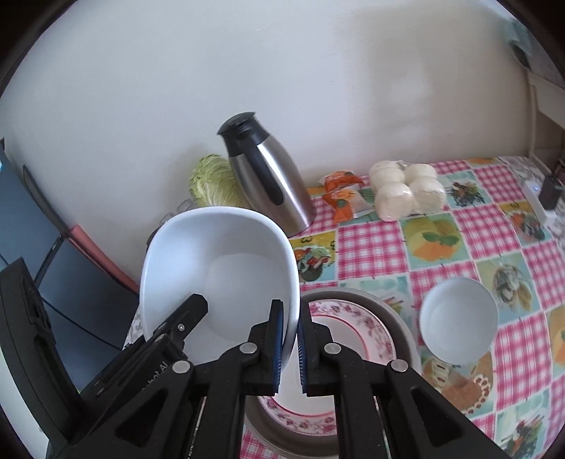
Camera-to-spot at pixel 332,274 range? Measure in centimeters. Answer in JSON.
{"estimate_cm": 37.3}
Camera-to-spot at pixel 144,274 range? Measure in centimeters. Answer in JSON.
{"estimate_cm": 12.7}
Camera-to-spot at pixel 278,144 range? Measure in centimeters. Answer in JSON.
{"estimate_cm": 38.4}
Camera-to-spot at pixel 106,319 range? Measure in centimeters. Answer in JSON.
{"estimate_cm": 99.0}
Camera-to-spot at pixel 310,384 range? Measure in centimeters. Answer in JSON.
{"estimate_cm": 6.4}
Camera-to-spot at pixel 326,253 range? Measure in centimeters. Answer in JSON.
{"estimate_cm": 40.9}
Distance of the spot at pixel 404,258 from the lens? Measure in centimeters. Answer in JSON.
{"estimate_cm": 32.8}
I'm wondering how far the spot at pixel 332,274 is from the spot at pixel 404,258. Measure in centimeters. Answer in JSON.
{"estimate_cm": 13.0}
